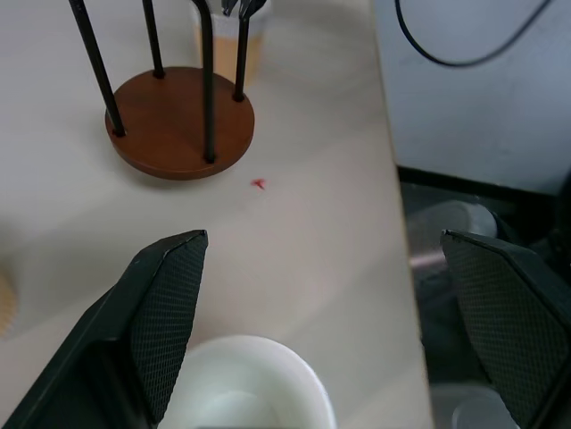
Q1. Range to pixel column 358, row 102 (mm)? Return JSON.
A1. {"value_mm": 377}

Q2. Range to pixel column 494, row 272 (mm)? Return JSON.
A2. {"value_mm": 78}

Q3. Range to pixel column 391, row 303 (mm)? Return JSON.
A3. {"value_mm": 263}

